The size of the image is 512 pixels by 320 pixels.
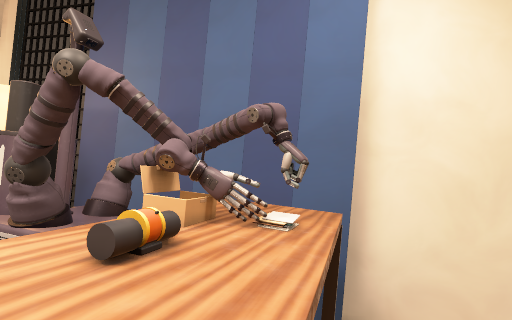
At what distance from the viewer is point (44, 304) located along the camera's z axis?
32.8 centimetres

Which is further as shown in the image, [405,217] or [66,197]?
[405,217]

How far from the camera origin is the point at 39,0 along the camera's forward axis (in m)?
2.636

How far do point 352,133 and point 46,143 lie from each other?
1.346 meters

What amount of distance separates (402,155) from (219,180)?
129.6 cm

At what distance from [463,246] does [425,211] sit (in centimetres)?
25.2

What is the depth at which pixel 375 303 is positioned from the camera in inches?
68.86

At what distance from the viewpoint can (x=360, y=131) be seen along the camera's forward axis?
5.968 ft

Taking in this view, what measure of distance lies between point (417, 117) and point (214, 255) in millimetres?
1590

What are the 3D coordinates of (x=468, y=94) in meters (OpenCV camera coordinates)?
(1.155, -0.356, 1.655)

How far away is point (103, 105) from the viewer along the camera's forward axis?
2.156 m

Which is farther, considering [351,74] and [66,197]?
[351,74]

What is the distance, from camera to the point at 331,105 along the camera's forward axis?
65.48 inches

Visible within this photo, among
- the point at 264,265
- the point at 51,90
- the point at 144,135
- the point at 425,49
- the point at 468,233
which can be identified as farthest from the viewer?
the point at 144,135

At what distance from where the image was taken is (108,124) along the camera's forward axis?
7.003ft

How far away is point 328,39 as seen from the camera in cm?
168.5

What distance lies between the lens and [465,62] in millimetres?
1666

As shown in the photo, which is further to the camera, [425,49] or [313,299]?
[425,49]

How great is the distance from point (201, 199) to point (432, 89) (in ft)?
5.001

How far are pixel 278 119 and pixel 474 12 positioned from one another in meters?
1.490

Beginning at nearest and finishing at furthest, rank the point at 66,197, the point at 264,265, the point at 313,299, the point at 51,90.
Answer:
the point at 313,299, the point at 264,265, the point at 51,90, the point at 66,197

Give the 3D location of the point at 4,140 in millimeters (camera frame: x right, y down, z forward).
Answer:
(-878, -68, 1063)

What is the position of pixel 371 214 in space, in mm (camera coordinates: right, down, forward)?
(675, 318, 1778)
